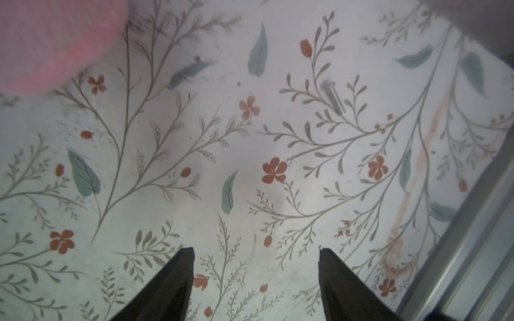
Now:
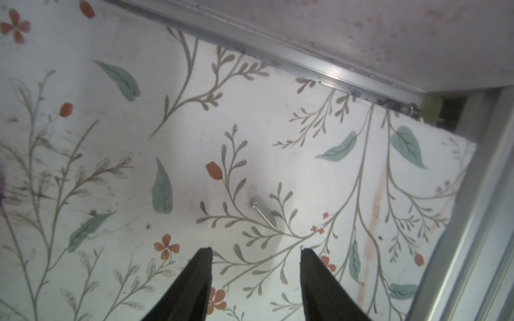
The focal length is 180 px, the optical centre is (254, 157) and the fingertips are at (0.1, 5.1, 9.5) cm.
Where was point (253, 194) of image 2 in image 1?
[333, 79]
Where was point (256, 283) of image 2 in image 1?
[316, 165]
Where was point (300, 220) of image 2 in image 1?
[367, 115]
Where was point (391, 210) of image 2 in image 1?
[447, 128]
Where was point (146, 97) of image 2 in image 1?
out of view
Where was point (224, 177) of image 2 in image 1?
[313, 56]
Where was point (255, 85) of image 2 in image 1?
out of view
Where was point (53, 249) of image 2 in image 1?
[156, 83]
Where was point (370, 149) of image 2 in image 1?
[441, 65]
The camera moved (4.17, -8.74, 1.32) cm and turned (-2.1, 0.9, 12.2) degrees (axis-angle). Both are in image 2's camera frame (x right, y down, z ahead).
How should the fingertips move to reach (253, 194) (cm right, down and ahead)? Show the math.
Same point in image 1: (333, 79)
Lens distortion: small
Corrected for the turn = (333, 79) rotated by (2.1, -0.9, -12.2) degrees = (312, 57)
Disparity in y = 57 - 194 = -137 px
Pixels from centre = 57 - 157 = -100 px
Depth = (focal length · move down - pixels from centre · move ahead) / disparity = (180 · (-8.74) - (-100) · 1.32) / (-137) = (-1573.2 - (-132)) / (-137) = -1441.2 / (-137) = 10.5 cm
Right of the camera ≈ 0.0 cm
Down from the camera ≈ 2.0 cm
Offset = (right, down, depth) - fingertips = (0.0, 2.0, 10.5) - (0.1, 5.1, 9.5) = (-0.1, -3.1, 1.0) cm
Would closing now pinch that exact spot? no
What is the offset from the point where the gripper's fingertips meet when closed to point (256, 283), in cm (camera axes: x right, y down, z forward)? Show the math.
Same point in image 1: (316, 165)
Lens distortion: small
Corrected for the turn = (316, 165) rotated by (2.1, -0.9, -12.2) degrees = (312, 146)
Disparity in y = 146 - 283 = -137 px
Pixels from centre = 146 - 157 = -11 px
Depth = (focal length · move down - pixels from centre · move ahead) / disparity = (180 · (-8.74) - (-11) · 1.32) / (-137) = (-1573.2 - (-14.52)) / (-137) = -1558.68 / (-137) = 11.4 cm
Right of the camera ≈ 0.1 cm
Down from the camera ≈ 7.5 cm
Offset = (right, down, depth) - fingertips = (0.1, 7.5, 11.4) - (0.1, 5.1, 9.5) = (0.0, 2.4, 1.9) cm
Would closing now pinch that exact spot? no
